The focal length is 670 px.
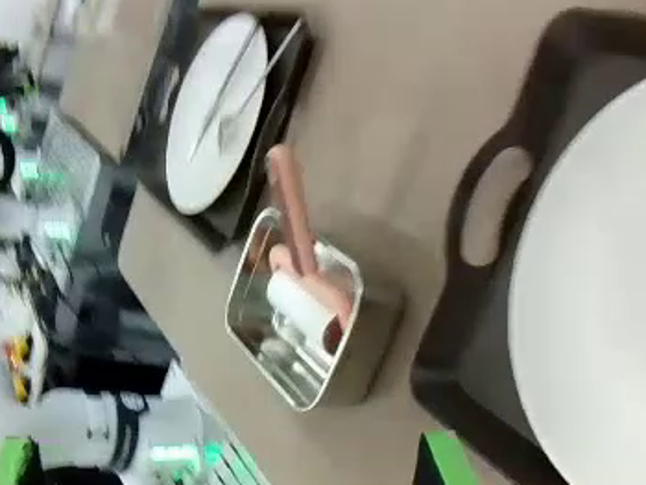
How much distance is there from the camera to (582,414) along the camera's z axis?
1.172 ft

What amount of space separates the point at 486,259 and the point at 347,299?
0.357 ft

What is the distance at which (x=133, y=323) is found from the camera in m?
2.222

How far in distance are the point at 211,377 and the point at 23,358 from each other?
1.626 meters

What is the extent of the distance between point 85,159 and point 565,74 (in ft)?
6.385

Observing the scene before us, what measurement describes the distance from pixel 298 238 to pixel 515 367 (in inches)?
8.31

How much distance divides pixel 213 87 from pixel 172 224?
202 mm

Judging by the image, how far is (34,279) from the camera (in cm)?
218.0

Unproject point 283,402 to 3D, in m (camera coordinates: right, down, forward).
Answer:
(-0.037, 0.154, 0.631)

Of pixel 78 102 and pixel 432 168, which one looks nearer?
pixel 432 168

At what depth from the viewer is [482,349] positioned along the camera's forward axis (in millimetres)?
448

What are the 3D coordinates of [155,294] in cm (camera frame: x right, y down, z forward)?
(-23.8, 7.3, 93.5)

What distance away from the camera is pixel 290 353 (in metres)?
0.621

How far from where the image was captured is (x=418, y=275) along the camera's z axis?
0.523m

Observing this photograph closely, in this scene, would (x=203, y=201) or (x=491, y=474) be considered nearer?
(x=491, y=474)

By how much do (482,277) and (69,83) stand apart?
2522 millimetres

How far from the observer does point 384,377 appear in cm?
52.6

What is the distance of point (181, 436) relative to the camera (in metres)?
0.993

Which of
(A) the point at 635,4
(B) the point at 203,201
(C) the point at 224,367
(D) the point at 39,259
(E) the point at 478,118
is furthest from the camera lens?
(D) the point at 39,259

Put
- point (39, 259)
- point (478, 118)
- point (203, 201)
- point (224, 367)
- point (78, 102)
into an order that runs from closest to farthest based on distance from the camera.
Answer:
point (478, 118), point (224, 367), point (203, 201), point (39, 259), point (78, 102)

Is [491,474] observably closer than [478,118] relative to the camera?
Yes

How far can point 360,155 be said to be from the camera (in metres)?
0.613

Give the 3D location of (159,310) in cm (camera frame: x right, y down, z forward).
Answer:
(-22.6, 9.4, 90.7)
